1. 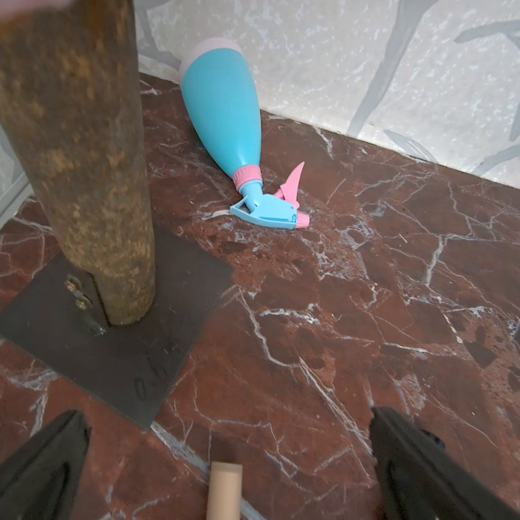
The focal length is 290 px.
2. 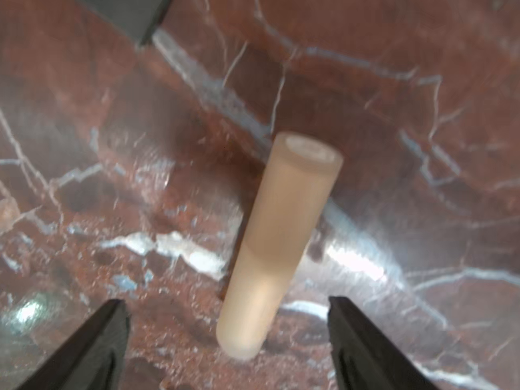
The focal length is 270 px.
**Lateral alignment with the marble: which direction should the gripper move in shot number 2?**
left

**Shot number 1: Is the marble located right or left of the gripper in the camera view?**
right

